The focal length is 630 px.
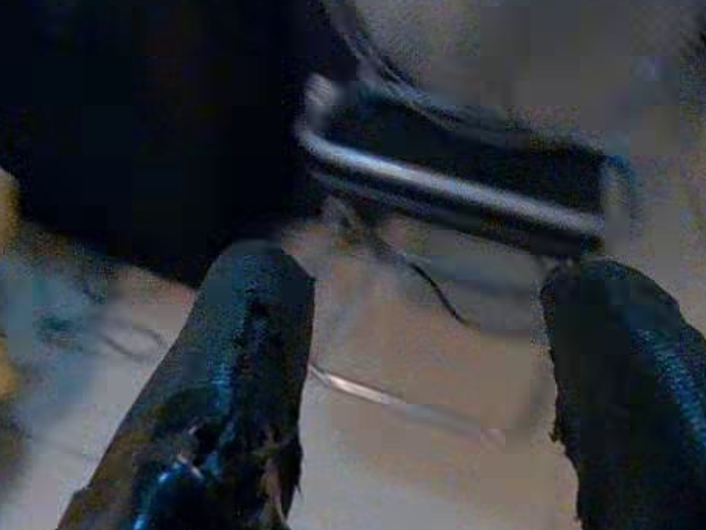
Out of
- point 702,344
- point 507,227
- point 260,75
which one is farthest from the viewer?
point 260,75

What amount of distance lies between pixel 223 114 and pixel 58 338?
1.436 feet

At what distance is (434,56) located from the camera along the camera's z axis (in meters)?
0.69

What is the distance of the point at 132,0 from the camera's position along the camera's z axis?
0.84 metres

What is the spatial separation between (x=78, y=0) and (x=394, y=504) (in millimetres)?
807

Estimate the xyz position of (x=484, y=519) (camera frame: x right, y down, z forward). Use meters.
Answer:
(0.175, 0.337, 0.851)

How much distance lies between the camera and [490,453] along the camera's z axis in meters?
0.92

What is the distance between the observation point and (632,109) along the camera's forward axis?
25.29 inches

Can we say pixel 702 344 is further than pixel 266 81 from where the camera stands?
No

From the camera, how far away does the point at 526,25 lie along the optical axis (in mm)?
610

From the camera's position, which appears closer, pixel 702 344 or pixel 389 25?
pixel 702 344

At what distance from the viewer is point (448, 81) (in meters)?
0.70

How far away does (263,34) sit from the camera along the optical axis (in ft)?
3.00

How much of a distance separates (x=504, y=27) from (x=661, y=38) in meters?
0.15

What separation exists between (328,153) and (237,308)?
667 millimetres

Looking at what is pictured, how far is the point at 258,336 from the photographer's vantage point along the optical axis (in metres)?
0.07

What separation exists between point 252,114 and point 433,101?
0.33m

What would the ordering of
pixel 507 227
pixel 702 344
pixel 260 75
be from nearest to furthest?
pixel 702 344, pixel 507 227, pixel 260 75

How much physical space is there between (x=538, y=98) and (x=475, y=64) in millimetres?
79

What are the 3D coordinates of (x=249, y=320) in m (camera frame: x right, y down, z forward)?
(-0.012, 0.006, 0.072)

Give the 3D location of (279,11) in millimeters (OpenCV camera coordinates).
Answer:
(-111, -380, 926)

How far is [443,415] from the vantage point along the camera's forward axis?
950 millimetres

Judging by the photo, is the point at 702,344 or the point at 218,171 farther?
the point at 218,171
